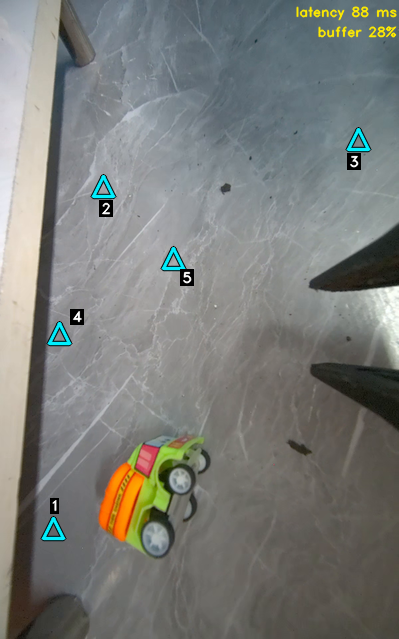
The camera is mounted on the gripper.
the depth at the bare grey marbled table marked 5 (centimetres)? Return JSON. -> {"value_cm": 15}
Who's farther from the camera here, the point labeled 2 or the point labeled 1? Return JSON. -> {"value": "point labeled 2"}
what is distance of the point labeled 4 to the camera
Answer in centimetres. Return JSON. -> {"value_cm": 16}
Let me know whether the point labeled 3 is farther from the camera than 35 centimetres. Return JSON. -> {"value": false}
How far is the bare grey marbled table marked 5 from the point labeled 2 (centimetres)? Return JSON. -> {"value_cm": 10}
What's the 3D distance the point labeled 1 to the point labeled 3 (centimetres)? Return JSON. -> {"value_cm": 29}
